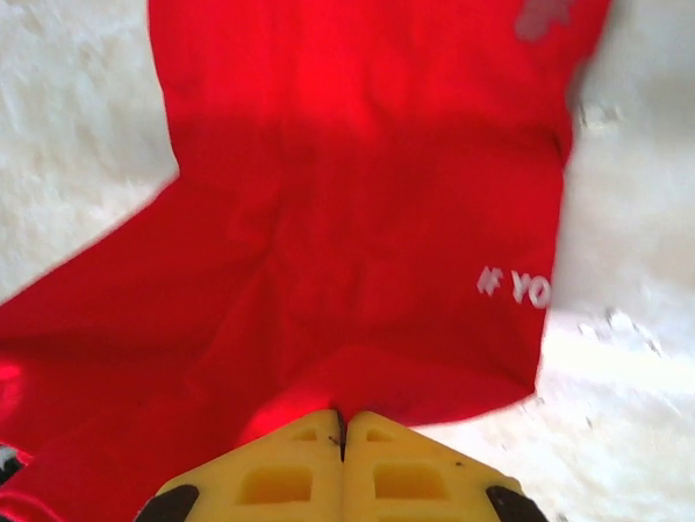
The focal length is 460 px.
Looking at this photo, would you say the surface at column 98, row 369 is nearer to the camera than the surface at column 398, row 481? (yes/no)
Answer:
No.
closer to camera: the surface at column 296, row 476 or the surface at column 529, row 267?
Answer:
The surface at column 296, row 476.
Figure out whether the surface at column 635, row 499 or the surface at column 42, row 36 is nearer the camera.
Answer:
The surface at column 635, row 499.
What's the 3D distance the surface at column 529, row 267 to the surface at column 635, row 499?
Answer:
4.1in.
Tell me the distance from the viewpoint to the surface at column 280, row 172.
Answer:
8.6in.
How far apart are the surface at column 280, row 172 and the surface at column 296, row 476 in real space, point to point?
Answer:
6.6in.
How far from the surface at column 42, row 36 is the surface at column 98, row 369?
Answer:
10.6in.
